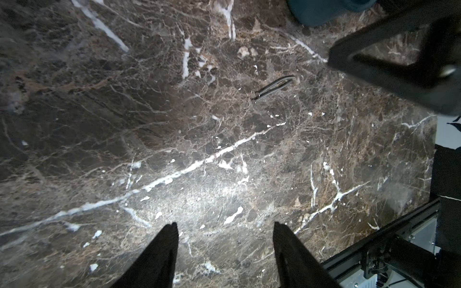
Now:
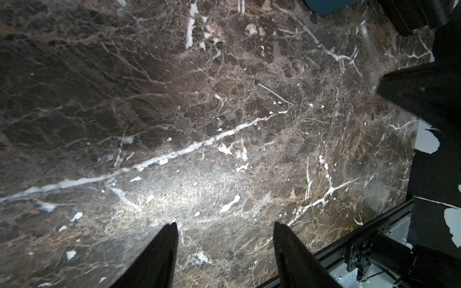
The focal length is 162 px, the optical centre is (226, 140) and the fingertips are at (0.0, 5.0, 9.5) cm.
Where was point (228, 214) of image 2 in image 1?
[233, 225]
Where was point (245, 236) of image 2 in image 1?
[251, 246]
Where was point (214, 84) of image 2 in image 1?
[211, 106]
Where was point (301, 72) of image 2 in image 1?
[297, 83]
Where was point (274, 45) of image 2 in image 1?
[267, 63]
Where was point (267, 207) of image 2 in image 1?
[271, 216]
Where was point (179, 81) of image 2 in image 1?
[179, 108]
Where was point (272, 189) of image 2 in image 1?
[275, 199]
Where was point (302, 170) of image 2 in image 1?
[306, 177]
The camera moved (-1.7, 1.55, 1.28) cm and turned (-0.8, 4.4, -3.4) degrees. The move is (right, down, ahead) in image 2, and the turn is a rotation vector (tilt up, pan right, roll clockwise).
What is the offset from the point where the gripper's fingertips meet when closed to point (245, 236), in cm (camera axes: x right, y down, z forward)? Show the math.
Match in image 1: (251, 246)
Lens distortion: small
Corrected for the turn = (251, 246) rotated by (0.8, -4.4, 3.4) degrees = (232, 243)
Parallax in x = 232 - 245 = -13 px
Pixels from centre = 232 - 226 = 6 px
Depth = (focal length × move right - pixels from centre × move ahead) / parallax = (162 × (-1.7) - 6 × 1.28) / (-13) = (-275.4 - 7.68) / (-13) = -283.08 / (-13) = 21.8 cm
Right of the camera ≈ 2.6 cm
Down from the camera ≈ 12.2 cm
From the fingertips = (right, down, depth) - fingertips = (2.6, 12.2, 21.8) - (0.0, 5.0, 9.5) = (2.6, 7.2, 12.3) cm
Would the fingertips close on that exact spot? no
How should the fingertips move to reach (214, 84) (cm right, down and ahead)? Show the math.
Match in image 1: (211, 106)
Lens distortion: small
Corrected for the turn = (211, 106) rotated by (0.8, -4.4, 3.4) degrees = (200, 102)
Parallax in y = 102 - 84 = 18 px
Pixels from centre = 102 - 140 = -38 px
Depth = (focal length × move down - pixels from centre × move ahead) / parallax = (162 × 1.55 - (-38) × 1.28) / 18 = (251.1 - (-48.64)) / 18 = 299.74 / 18 = 16.7 cm
Right of the camera ≈ -1.2 cm
Down from the camera ≈ -5.4 cm
From the fingertips = (right, down, depth) - fingertips = (-1.2, -5.4, 16.7) - (0.0, 5.0, 9.5) = (-1.2, -10.4, 7.2) cm
Would the fingertips close on that exact spot? no
